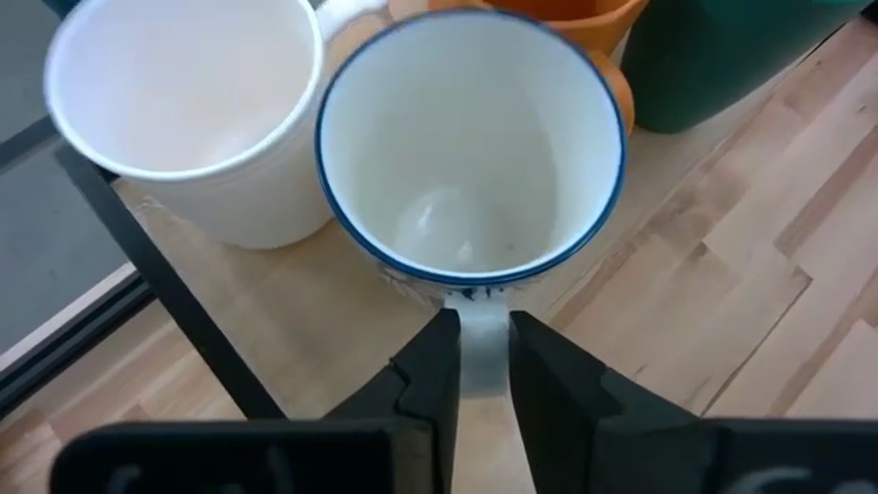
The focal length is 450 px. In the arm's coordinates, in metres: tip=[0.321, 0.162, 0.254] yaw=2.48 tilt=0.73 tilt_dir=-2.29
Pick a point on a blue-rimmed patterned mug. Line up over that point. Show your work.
Blue-rimmed patterned mug: pixel (471, 151)
Going straight down, the gripper lands at: (483, 330)
Gap right in the image ≈ 0.001 m
Gap up in the image ≈ 0.070 m
Image right, in the arm's axes = (cos(yaw), sin(yaw)) = (cos(2.48), sin(2.48)) = (-0.789, 0.614)
Image up, in the arm's axes = (-sin(yaw), cos(yaw)) = (-0.614, -0.789)
Move = gap right · image right + gap up · image up = 0.001 · (-0.789, 0.614) + 0.070 · (-0.614, -0.789) = (-0.044, -0.055) m
New position = tip + move = (0.321, 0.162) + (-0.044, -0.055) = (0.277, 0.107) m
Length of the move = √((-0.044)² + (-0.055)²) = 0.070 m
Lined up already (within 0.02 m)? 0.070 ≥ 0.02, so no
